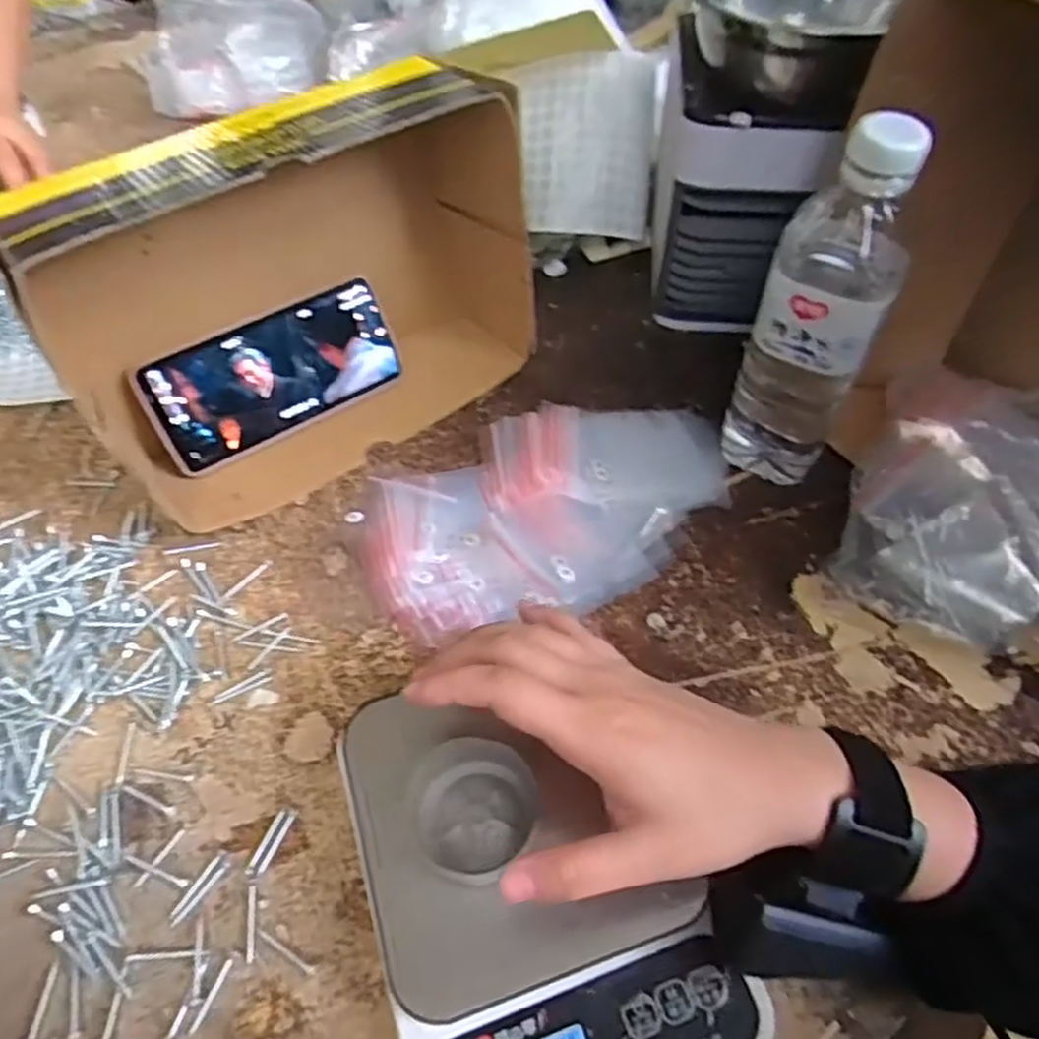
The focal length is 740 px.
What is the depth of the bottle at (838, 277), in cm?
40.8
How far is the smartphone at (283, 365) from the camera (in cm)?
49.0
